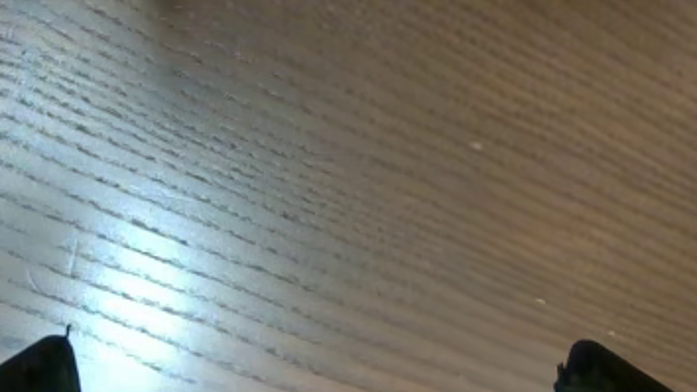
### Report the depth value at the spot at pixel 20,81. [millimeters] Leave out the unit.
140

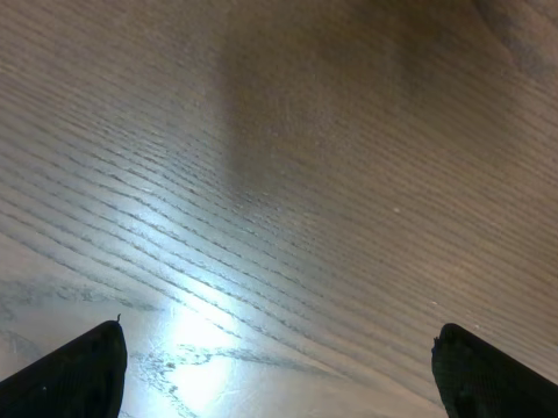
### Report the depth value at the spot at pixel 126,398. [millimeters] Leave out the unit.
208

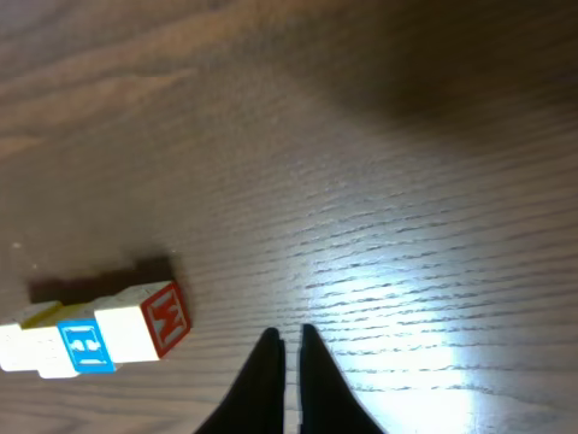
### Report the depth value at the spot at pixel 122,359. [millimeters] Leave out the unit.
193

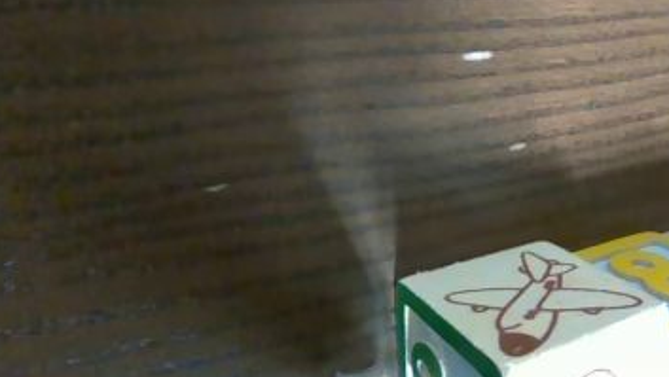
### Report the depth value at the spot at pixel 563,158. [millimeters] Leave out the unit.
108

